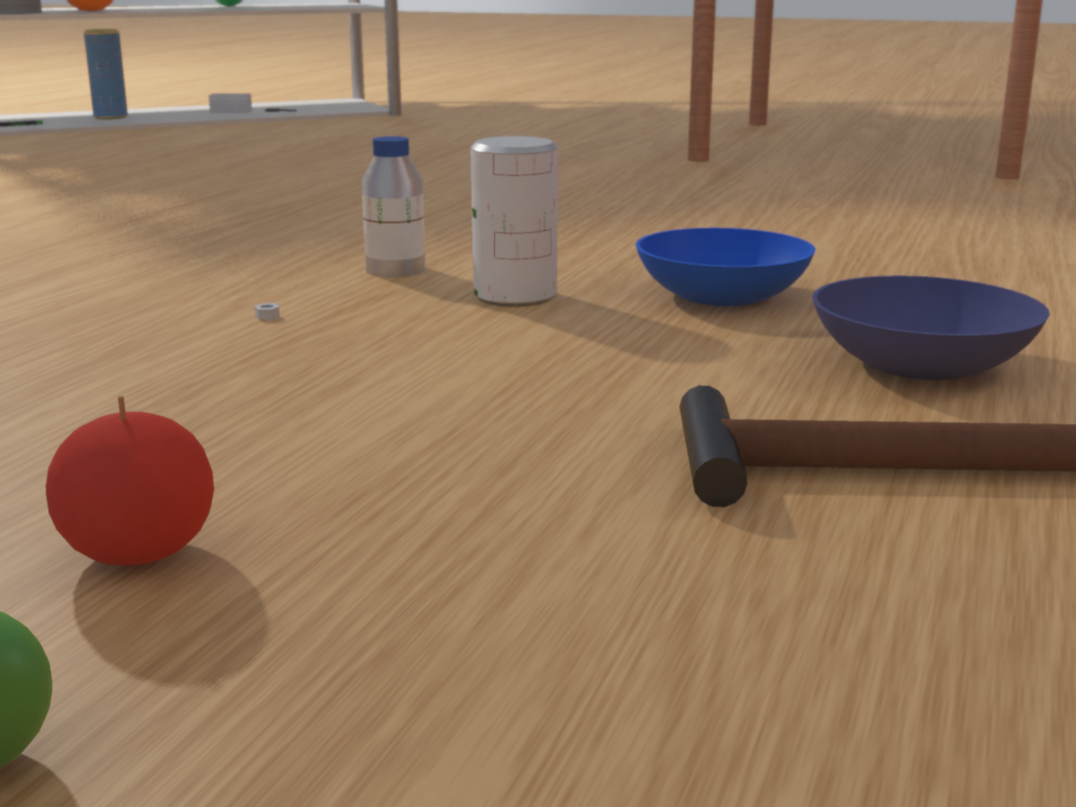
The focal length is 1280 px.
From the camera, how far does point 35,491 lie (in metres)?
0.655

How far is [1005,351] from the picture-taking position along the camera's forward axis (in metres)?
0.789

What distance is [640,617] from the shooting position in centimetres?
53.2

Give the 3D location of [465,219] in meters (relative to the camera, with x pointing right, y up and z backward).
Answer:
(-0.073, 0.188, -1.308)

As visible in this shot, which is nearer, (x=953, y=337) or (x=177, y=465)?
(x=177, y=465)

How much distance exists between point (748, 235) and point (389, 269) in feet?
0.984

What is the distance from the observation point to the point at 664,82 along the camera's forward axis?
262.8cm

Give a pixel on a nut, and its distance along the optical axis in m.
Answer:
(267,311), 0.953 m

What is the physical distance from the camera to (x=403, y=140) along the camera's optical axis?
1.056m

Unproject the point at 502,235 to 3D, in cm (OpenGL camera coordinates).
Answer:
(-2.7, 12.7, -96.8)

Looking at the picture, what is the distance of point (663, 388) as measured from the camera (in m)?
0.807

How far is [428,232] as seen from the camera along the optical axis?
124.7cm

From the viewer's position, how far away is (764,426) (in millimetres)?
674

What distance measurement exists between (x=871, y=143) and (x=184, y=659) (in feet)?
4.990

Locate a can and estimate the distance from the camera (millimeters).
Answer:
[515, 220], 963 millimeters

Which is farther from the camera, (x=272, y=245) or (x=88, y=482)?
(x=272, y=245)

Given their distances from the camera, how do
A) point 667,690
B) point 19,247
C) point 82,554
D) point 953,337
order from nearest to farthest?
1. point 667,690
2. point 82,554
3. point 953,337
4. point 19,247

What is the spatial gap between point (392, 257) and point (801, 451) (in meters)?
0.500

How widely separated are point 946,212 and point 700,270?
505mm
